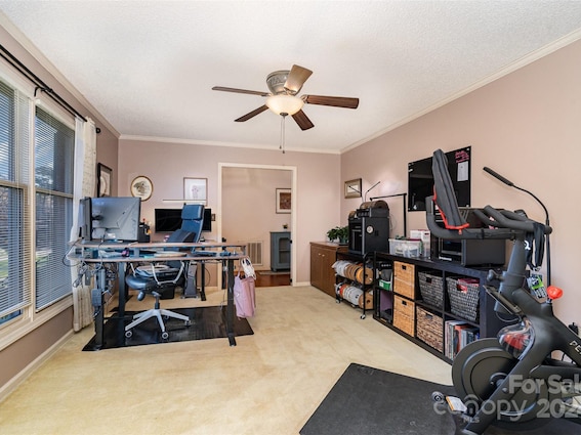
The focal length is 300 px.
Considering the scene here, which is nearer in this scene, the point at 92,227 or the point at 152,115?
the point at 92,227

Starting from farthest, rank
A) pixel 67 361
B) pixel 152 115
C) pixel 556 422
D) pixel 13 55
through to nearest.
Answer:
pixel 152 115 → pixel 67 361 → pixel 13 55 → pixel 556 422

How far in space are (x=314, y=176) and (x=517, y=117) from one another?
11.3ft

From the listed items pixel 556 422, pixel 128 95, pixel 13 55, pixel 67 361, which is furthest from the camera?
pixel 128 95

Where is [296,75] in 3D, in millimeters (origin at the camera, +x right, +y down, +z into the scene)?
(42, -989, 2102)

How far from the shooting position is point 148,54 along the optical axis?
241 cm

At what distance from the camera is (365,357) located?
270 cm

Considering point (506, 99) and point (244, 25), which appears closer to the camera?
point (244, 25)

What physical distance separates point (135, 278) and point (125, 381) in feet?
3.86

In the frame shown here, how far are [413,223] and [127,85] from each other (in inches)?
140

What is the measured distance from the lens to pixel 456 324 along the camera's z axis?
8.57ft

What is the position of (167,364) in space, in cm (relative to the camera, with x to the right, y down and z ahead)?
(-103, 124, 253)

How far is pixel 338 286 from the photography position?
14.6 ft

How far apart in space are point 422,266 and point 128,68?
3.31m

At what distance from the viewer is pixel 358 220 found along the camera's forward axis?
399cm

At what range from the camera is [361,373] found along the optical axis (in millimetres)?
2396

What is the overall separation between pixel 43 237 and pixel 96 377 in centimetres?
131

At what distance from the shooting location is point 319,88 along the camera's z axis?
300 centimetres

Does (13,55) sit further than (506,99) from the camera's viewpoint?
No

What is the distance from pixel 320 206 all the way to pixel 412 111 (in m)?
2.51

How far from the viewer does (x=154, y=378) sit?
7.58ft

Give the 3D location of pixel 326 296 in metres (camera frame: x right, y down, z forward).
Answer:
(0.57, 1.26, 4.84)

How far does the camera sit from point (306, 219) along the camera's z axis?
5.64 m
